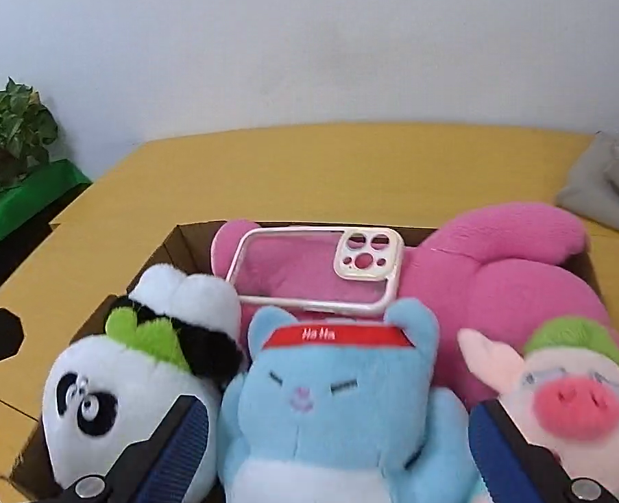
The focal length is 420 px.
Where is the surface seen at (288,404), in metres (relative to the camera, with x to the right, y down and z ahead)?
(-0.012, 0.083, 0.219)

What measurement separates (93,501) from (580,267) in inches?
14.33

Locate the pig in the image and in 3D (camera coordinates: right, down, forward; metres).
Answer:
(575, 410), at (0.119, 0.070, 0.153)

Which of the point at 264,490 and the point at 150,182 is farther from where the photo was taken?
the point at 150,182

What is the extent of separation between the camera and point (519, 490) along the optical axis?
75mm

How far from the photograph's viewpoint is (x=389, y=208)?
0.595m

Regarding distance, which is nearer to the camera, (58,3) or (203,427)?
(203,427)

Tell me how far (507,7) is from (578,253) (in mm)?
610

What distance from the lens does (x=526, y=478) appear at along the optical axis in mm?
73

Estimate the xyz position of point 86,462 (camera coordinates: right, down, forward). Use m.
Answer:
(-0.148, 0.132, 0.223)

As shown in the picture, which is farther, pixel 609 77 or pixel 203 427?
pixel 609 77

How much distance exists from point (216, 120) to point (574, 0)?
846 mm

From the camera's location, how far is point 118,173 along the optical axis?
0.931 meters

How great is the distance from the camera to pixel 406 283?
304 millimetres

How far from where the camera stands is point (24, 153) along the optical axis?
1.019m

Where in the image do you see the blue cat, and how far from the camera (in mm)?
(335, 430), 207 mm

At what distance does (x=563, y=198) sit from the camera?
521mm

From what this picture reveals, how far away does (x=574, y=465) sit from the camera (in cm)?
14.7

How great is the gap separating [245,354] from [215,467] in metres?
0.085
